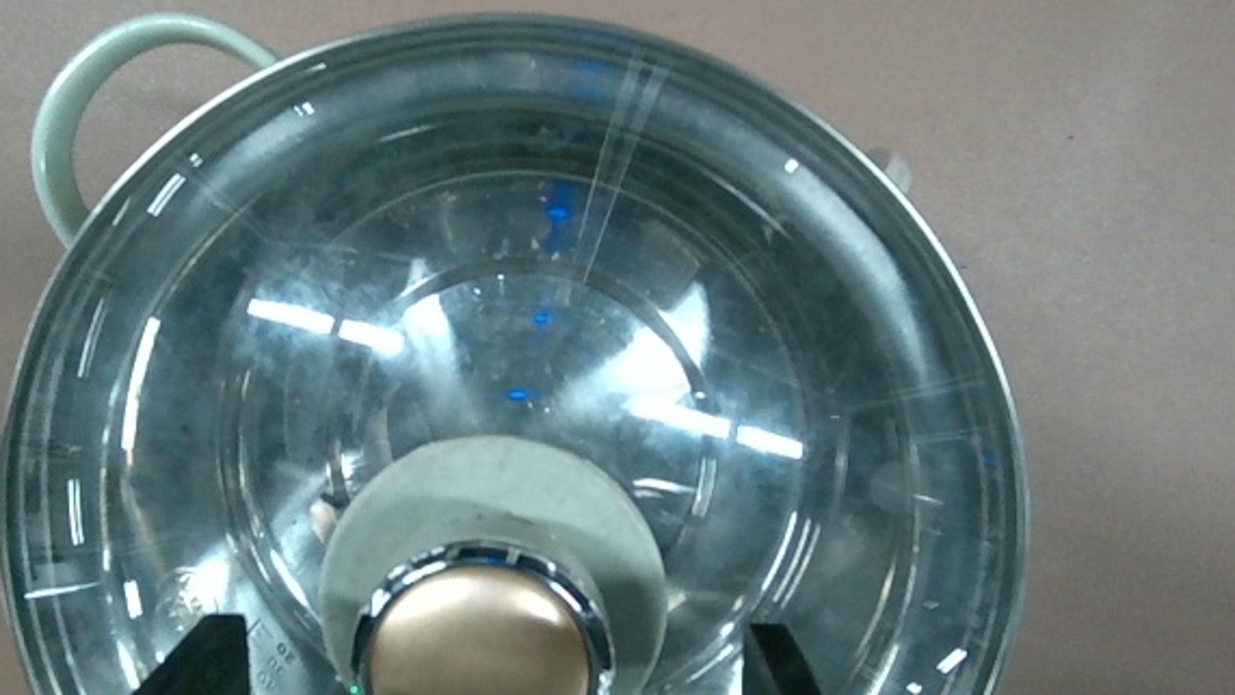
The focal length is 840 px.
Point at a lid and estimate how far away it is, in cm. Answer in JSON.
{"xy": [522, 323], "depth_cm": 21.9}
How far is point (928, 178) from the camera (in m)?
0.31
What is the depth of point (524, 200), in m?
0.21
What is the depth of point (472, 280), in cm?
21.7
